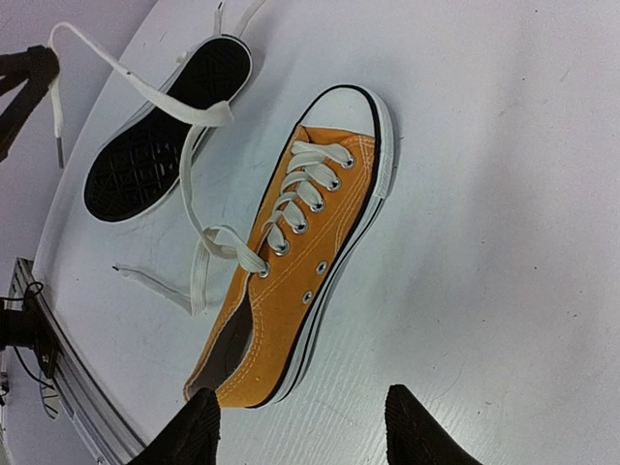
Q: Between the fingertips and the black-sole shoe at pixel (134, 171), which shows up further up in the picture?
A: the black-sole shoe at pixel (134, 171)
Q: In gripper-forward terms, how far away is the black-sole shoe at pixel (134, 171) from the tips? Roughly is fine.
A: 10in
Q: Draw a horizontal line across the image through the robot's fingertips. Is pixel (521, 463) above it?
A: no
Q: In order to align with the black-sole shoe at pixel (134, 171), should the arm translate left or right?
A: left
